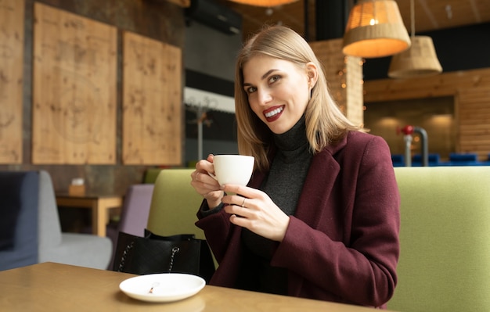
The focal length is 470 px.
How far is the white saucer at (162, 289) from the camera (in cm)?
88.7
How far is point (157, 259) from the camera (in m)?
1.346
